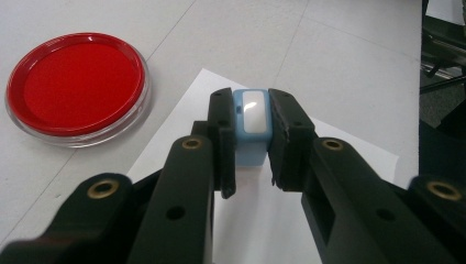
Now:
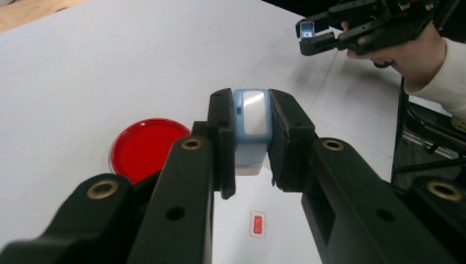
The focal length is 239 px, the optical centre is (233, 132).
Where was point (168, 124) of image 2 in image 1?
[100, 42]
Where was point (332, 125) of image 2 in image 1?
[337, 27]
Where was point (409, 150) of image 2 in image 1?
hidden
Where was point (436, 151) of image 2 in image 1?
[437, 73]
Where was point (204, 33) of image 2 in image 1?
out of view
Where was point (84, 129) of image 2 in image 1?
out of view
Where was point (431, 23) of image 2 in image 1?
out of view
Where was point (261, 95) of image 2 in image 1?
moved
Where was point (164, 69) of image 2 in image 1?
out of view
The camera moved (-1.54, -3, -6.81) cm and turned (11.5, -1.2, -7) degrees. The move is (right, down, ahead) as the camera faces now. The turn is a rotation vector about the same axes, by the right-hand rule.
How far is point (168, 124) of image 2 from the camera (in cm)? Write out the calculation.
Match in image 1: (100, 42)
Lens distortion: small
Corrected for the turn = (100, 42) rotated by (-11.5, 1.2, 7) degrees = (122, 80)
Shift in x = 122 - 168 = -46 px
Pixels from centre = 122 - 233 = -111 px
Depth = (focal length × move right - pixels from centre × move ahead) / shift = (239 × (-1.54) - (-111) × (-6.81)) / (-46) = (-368.06 - 755.91) / (-46) = -1123.97 / (-46) = 24.4 cm
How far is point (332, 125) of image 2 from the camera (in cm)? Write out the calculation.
Match in image 1: (337, 27)
Lens distortion: small
Corrected for the turn = (337, 27) rotated by (-11.5, 1.2, 7) degrees = (345, 92)
Shift in y = 92 - 125 = -33 px
Pixels from centre = 92 - 132 = -40 px
Depth = (focal length × move down - pixels from centre × move ahead) / shift = (239 × (-3) - (-40) × (-6.81)) / (-33) = (-717 - 272.4) / (-33) = -989.4 / (-33) = 30.0 cm
